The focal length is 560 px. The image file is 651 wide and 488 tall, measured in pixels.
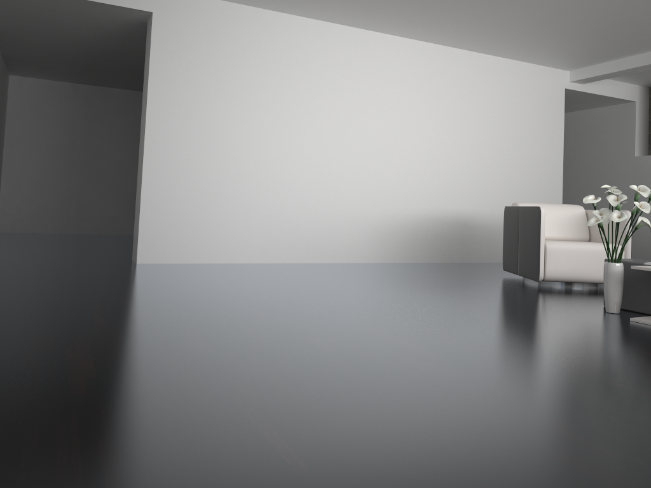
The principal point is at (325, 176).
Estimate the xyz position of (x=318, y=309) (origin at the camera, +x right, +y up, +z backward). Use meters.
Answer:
(-0.04, -0.74, -3.15)

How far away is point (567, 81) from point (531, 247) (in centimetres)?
355

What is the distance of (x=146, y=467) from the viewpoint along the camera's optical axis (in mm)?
1198

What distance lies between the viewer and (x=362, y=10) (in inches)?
214

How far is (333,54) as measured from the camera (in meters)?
5.85

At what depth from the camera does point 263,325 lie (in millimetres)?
2669

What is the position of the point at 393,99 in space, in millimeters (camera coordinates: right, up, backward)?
(751, 852, -6154)

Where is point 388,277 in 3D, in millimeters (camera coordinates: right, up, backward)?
(535, -856, -4738)

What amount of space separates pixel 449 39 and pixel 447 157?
1328mm

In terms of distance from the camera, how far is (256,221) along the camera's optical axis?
543 cm

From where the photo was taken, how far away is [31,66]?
24.4 ft

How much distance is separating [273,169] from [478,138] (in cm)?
262

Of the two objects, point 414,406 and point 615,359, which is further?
point 615,359

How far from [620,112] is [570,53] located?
219 centimetres

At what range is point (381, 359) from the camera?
214 centimetres

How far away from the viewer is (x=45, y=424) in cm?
140

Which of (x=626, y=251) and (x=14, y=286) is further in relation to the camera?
(x=626, y=251)

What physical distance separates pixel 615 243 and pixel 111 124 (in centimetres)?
739

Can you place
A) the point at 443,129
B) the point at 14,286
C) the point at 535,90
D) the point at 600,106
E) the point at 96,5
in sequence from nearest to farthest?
the point at 14,286 → the point at 96,5 → the point at 443,129 → the point at 535,90 → the point at 600,106

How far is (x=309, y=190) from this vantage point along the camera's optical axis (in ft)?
18.6

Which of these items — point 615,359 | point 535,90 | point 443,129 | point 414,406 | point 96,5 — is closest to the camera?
point 414,406

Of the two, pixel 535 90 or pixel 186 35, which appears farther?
pixel 535 90

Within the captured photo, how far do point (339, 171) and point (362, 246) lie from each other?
0.83 m
